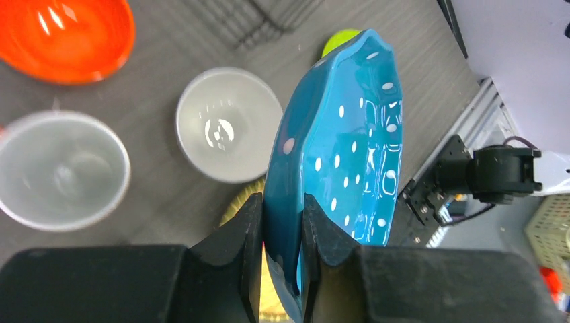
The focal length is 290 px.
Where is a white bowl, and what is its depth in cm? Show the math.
Location: (228, 112)
Endpoints: (211, 177), (241, 69)
Size in pixels = sqrt((241 - 211)**2 + (177 - 69)**2) = 112 px
Real size ~ 11.8 cm
Distance = focal length * real size / size in pixels = 290 * 11.8 / 112 = 30.6 cm
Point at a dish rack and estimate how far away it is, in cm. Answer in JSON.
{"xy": [250, 23], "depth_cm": 39.4}
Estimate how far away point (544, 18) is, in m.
0.55
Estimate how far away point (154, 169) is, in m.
0.32
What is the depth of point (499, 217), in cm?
63.5
